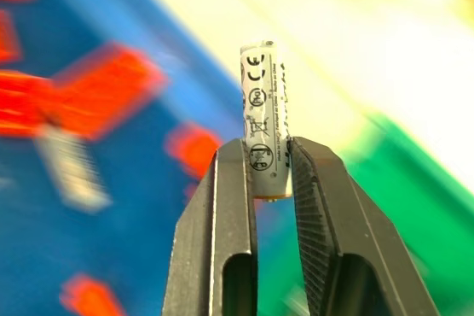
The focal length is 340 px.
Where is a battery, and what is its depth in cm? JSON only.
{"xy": [264, 116], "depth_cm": 10.0}
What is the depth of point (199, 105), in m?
0.213
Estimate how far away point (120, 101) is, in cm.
20.2
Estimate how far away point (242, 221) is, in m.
0.063
